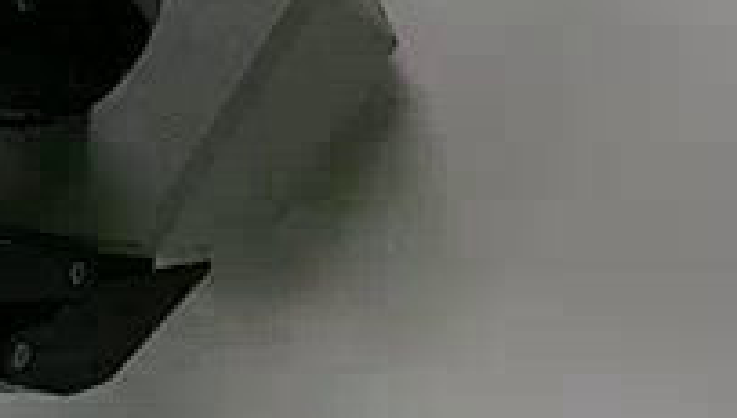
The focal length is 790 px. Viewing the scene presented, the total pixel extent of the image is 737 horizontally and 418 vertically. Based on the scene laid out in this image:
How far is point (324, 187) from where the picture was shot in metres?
0.21

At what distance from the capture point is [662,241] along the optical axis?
193 millimetres

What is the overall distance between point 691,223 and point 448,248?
0.06 m

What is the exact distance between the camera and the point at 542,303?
198 millimetres

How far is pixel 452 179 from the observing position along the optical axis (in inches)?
8.18

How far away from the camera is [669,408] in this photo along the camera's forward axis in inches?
7.36

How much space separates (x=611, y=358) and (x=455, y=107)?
0.254 feet

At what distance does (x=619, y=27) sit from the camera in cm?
20.0

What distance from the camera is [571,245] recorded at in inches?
7.80

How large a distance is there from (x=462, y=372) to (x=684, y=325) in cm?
5.8

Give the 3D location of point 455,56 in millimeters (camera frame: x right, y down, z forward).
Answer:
(24, -41, 212)

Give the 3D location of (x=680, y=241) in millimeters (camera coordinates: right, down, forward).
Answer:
(80, 9, 191)

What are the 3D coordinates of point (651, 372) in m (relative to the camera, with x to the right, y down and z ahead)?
(0.071, 0.041, 0.189)

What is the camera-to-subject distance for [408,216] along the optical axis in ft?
0.69

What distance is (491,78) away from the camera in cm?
20.9

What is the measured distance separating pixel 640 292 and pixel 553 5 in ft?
0.27

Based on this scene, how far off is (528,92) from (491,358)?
0.07 m

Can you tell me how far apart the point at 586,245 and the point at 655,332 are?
2.8 centimetres
